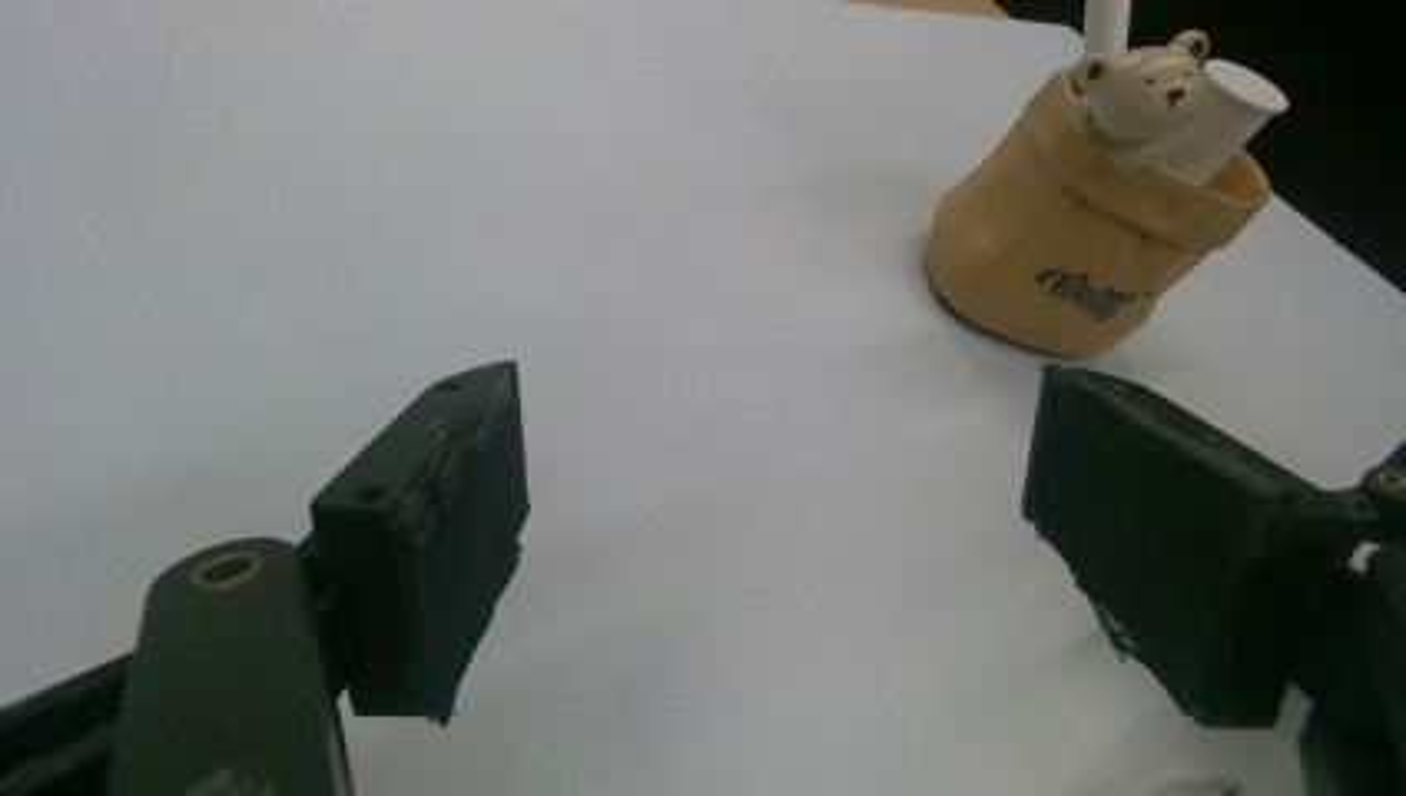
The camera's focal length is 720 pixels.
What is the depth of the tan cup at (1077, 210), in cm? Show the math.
True size ≈ 7.4 cm
Opposite edges: (1005, 138), (1160, 293)
Apparent size = √((1160 − 1005)² + (293 − 138)²) = 219 px
Depth = focal length × true size / apparent size = 720 × 7.4 / 219 = 24.3 cm
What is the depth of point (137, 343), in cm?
16.1
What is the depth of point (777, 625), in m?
0.168
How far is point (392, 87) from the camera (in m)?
0.247
